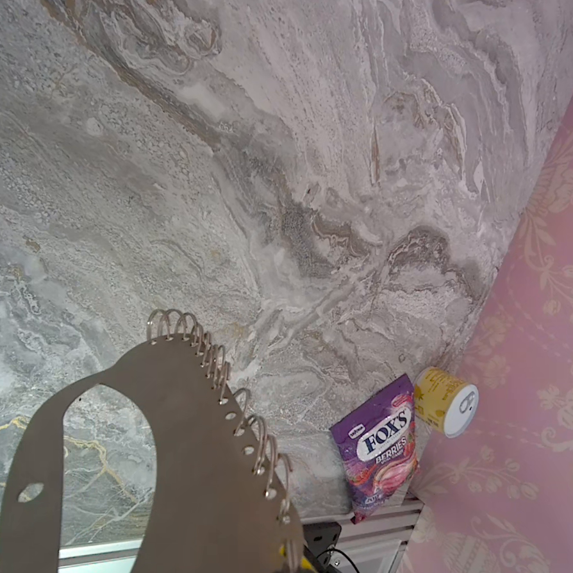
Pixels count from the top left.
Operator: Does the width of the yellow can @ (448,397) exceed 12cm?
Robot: nope
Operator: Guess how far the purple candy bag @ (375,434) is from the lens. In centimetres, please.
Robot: approximately 55.4cm
